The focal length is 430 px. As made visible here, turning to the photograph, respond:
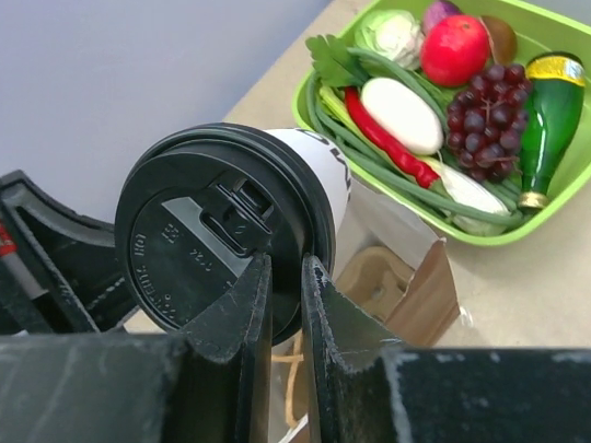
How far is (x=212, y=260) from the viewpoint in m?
0.154

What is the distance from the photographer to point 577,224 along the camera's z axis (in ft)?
1.558

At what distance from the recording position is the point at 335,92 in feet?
1.930

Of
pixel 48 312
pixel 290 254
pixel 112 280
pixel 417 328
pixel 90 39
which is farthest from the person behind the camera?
pixel 90 39

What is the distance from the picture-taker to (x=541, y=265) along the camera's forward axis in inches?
18.69

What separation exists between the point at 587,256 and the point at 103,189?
0.679m

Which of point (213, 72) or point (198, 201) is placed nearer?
point (198, 201)

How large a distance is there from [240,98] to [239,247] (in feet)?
2.201

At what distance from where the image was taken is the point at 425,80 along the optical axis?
1.736ft

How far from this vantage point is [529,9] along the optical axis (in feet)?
1.628

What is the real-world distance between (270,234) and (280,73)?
63.1 cm

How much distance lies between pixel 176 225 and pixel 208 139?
0.033m

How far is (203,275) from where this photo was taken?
0.516ft

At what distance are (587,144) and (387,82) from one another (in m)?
0.240

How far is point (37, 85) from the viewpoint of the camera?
54.3 cm

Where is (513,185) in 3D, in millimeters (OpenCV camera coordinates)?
(246, -41, 485)

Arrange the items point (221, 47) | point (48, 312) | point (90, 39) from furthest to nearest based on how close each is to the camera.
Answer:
point (221, 47) > point (90, 39) > point (48, 312)

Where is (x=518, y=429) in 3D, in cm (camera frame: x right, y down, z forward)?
(1.5, 1.4, 3.0)

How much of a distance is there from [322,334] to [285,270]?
6.3 centimetres

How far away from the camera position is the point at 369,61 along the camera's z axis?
0.559 meters

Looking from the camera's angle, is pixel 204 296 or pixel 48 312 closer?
pixel 204 296

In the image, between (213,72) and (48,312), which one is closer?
(48,312)

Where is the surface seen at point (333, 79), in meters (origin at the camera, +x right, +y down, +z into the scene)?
(0.049, -0.184, 0.554)
